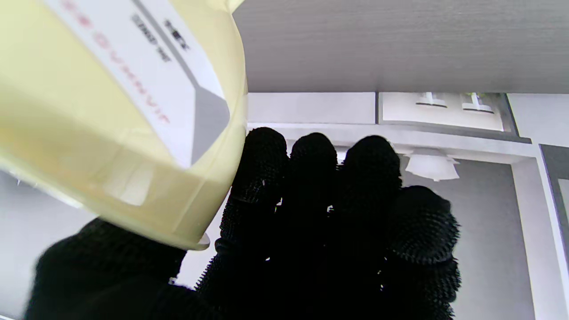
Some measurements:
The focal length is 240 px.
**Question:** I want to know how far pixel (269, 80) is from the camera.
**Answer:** 39.2 cm

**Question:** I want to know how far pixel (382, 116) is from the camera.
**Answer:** 37.6 cm

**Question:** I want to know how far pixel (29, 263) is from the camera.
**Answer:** 40.8 cm

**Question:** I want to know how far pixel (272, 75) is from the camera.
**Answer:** 37.3 cm

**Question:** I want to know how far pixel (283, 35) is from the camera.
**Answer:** 27.5 cm

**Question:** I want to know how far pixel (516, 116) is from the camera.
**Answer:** 35.8 cm

